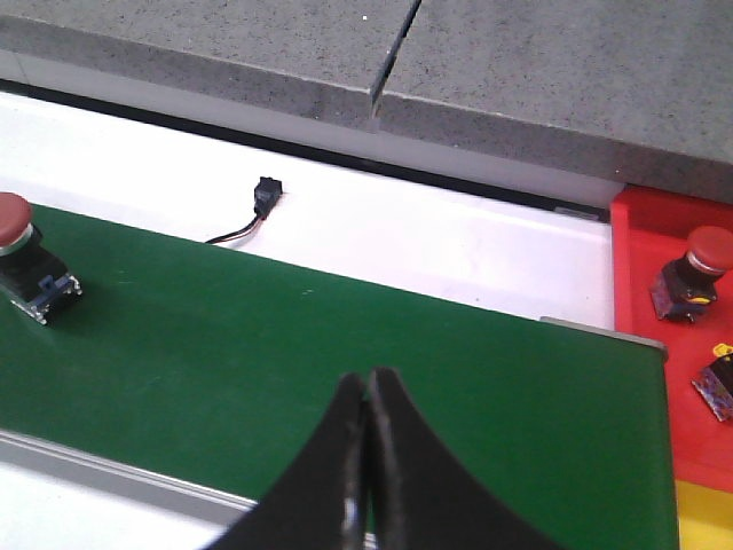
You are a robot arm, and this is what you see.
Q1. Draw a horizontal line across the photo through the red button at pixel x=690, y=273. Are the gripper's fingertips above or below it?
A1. below

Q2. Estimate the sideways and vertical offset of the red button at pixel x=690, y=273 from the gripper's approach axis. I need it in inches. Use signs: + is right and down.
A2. [9.0, 3.1]

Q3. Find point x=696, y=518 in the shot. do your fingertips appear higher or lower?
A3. higher

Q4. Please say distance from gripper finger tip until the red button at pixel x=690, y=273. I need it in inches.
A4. 14.6

